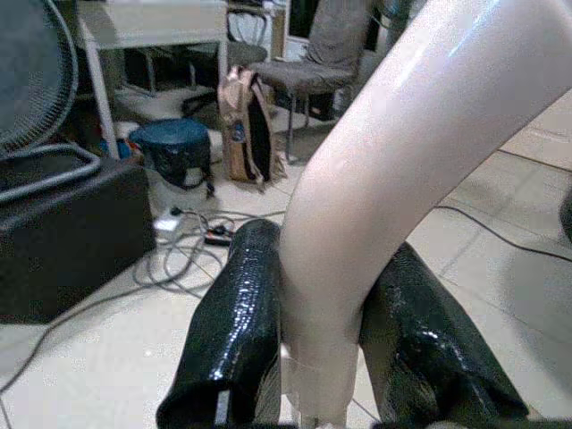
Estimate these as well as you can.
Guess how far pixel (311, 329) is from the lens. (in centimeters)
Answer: 7.6 centimeters
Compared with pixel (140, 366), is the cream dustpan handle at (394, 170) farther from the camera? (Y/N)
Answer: N
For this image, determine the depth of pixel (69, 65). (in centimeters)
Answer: 81.6 centimeters
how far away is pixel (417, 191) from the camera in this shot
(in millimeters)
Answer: 61 millimeters
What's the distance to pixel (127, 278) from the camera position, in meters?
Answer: 0.992 meters
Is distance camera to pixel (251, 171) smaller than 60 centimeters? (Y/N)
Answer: N
